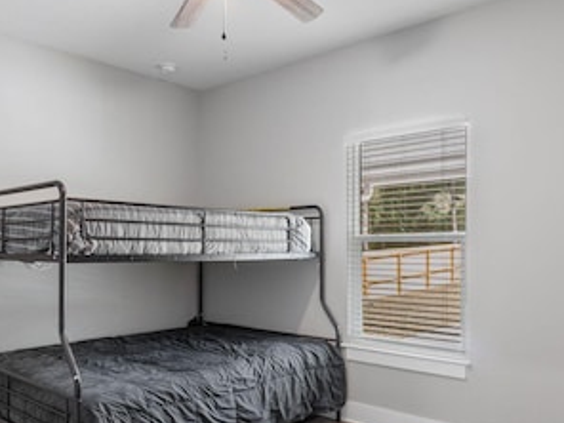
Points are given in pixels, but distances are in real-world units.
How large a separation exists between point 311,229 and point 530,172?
4.99 feet

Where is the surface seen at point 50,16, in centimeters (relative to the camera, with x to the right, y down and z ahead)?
(-139, -116, 333)

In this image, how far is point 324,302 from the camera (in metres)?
3.91

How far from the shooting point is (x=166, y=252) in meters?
2.91

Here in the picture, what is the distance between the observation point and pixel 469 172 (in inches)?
130

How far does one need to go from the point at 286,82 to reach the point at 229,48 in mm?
580

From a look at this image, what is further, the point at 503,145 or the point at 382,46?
the point at 382,46

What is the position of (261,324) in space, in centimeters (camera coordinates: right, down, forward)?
(-16, 91, 430)

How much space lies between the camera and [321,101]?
13.3ft

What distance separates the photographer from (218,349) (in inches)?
137

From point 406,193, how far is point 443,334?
3.02 ft

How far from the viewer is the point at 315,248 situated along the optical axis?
3.99 metres

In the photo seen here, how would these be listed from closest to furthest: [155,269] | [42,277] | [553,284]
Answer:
[553,284] → [42,277] → [155,269]

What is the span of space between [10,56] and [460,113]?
2893 millimetres

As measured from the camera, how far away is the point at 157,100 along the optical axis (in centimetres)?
457

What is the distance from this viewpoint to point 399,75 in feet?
12.0

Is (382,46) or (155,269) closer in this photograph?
(382,46)

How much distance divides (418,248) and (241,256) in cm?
115

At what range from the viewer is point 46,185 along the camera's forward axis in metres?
2.50

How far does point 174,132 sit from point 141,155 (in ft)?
1.35

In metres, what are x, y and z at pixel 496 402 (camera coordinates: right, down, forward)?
(1.21, 1.09, 3.09)

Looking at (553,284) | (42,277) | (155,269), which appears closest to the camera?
(553,284)

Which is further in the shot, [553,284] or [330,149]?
[330,149]
